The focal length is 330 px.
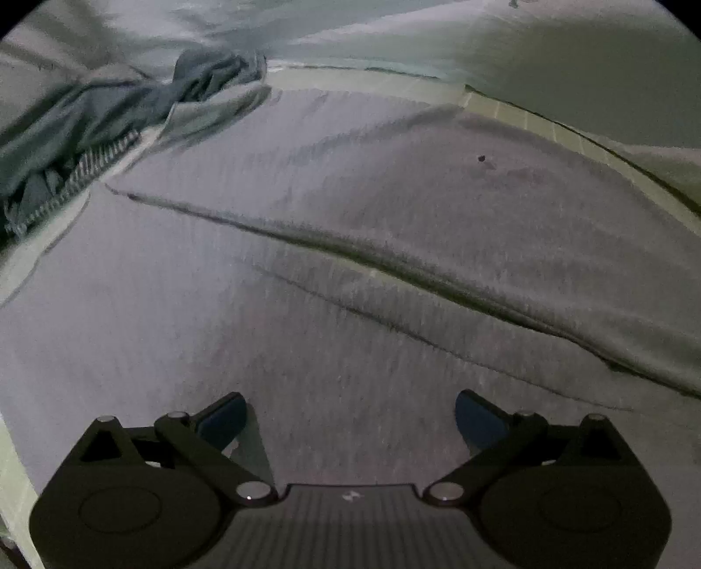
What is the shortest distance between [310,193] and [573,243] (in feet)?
0.656

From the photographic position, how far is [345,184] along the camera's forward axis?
232 millimetres

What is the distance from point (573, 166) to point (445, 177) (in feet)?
0.508

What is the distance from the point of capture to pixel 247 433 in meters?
0.149

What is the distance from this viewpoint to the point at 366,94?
0.318 m

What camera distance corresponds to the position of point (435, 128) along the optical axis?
0.271 m

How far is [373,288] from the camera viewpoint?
184 millimetres

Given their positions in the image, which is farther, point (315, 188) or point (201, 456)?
point (315, 188)

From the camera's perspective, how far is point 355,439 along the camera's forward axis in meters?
0.145

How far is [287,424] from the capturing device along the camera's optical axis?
150 millimetres

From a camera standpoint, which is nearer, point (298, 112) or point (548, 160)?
point (548, 160)

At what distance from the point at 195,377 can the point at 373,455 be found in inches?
4.00

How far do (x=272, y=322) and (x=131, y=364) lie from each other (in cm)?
9.5

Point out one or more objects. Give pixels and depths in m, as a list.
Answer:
- crumpled blue-grey garment (131, 117): 0.324 m
- large light grey knit garment (306, 272): 0.193 m

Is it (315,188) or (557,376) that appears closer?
(557,376)

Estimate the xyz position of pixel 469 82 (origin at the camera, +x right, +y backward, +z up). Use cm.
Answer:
(15.5, -32.0, 30.4)

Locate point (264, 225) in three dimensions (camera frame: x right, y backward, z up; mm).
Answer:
(-57, -214, 64)

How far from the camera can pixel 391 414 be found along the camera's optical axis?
0.492 feet
